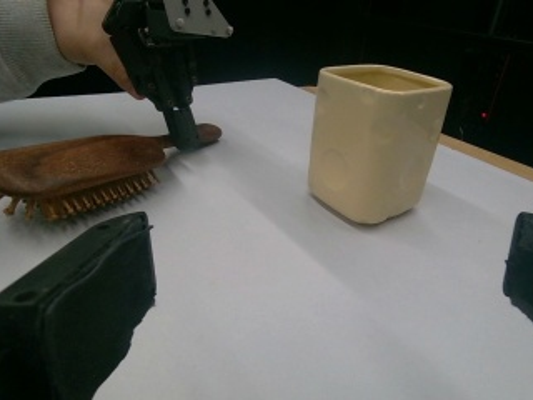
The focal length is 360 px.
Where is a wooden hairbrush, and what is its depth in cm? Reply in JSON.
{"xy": [74, 175], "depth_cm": 25.9}
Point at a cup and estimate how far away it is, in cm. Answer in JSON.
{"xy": [380, 102], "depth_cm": 23.8}
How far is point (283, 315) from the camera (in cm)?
21.1
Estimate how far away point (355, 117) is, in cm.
25.5
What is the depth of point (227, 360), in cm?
18.4
